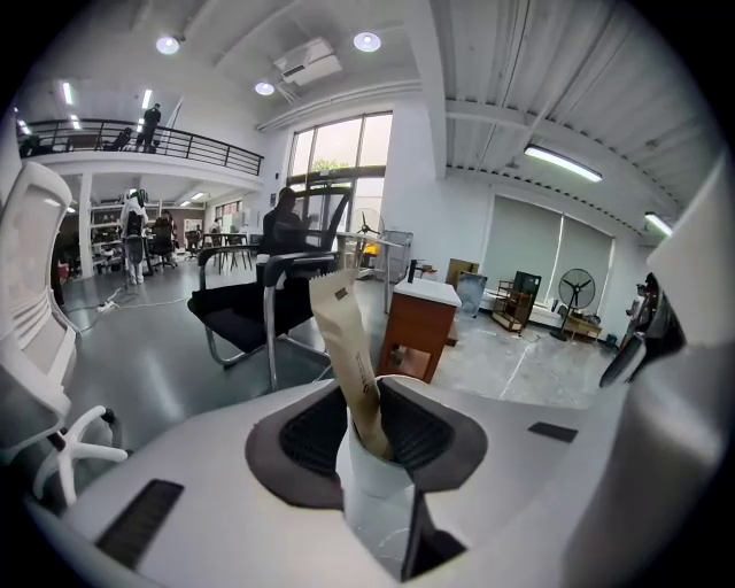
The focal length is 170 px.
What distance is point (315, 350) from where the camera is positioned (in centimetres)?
104.6

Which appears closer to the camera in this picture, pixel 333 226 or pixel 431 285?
pixel 333 226

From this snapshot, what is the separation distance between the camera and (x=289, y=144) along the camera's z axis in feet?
14.143

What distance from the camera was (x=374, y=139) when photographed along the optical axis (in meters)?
3.571

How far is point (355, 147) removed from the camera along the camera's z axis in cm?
382.6

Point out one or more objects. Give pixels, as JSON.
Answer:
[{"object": "wrapped toothbrush", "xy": [346, 333]}, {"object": "cup", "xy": [374, 505]}]

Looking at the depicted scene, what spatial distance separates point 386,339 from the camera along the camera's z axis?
3.772 ft

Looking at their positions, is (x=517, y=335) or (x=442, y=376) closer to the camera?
(x=442, y=376)

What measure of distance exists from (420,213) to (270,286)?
3.746 meters

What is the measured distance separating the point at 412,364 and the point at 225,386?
1.277m

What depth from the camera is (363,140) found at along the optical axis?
3.686m

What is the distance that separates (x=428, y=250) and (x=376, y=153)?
2.845m

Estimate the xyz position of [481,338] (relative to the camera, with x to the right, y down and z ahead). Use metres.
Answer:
(1.679, 0.628, 2.158)

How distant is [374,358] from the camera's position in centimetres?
119.2

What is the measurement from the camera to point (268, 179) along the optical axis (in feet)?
15.465

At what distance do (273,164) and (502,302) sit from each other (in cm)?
741.0

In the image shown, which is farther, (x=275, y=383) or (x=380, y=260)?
(x=380, y=260)

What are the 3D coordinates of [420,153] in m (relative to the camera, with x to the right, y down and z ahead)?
(1.243, -3.093, 3.074)
